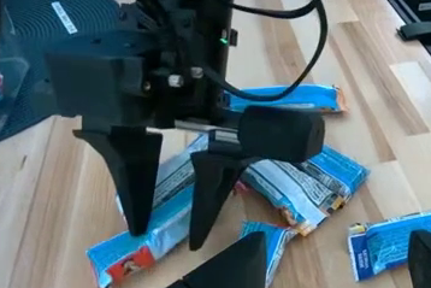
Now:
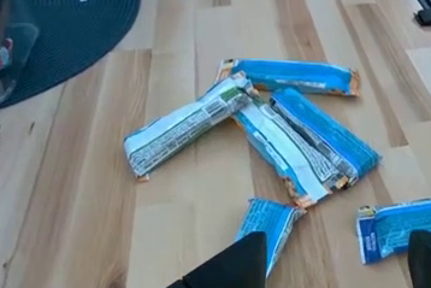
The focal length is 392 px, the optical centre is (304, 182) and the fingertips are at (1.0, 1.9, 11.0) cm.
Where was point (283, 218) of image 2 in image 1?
[275, 239]
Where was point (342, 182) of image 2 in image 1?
[338, 203]
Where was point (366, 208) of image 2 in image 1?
[357, 225]
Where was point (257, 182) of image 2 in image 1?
[249, 210]
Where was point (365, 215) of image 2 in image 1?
[356, 232]
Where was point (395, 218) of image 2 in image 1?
[386, 234]
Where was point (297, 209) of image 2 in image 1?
[289, 230]
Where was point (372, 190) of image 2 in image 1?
[362, 207]
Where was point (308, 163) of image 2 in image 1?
[301, 188]
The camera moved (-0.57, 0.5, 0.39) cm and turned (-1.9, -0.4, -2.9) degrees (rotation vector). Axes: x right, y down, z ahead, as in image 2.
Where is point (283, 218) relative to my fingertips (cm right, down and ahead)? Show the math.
In image 1: (275, 239)
Lens distortion: small
Corrected for the turn = (275, 239) rotated by (1.9, 0.4, 2.9) degrees = (275, 224)
Shift in x = 275 - 283 = -8 px, too small to triangulate
Depth by eye ≈ 25.9 cm
Right of the camera = (x - centre x) · depth / focal length = (283 - 304) · 25.9 / 392 = -1.4 cm
Down from the camera = (y - centre y) · depth / focal length = (218 - 182) · 25.9 / 392 = 2.4 cm
Offset = (right, down, depth) - fingertips = (-1.4, 2.4, 25.9) - (1.0, 1.9, 11.0) = (-2.4, 0.5, 14.9) cm
Between the fingers? no
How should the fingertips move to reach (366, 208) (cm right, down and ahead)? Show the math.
In image 1: (357, 225)
Lens distortion: small
Corrected for the turn = (357, 225) rotated by (1.9, 0.4, 2.9) degrees = (358, 215)
Shift in x = 358 - 366 = -8 px, too small to triangulate
Depth by eye ≈ 28.5 cm
Right of the camera = (x - centre x) · depth / focal length = (366 - 304) · 28.5 / 392 = 4.5 cm
Down from the camera = (y - centre y) · depth / focal length = (208 - 182) · 28.5 / 392 = 1.9 cm
Offset = (right, down, depth) - fingertips = (4.5, 1.9, 28.5) - (1.0, 1.9, 11.0) = (3.5, 0.0, 17.5) cm
Between the fingers? no
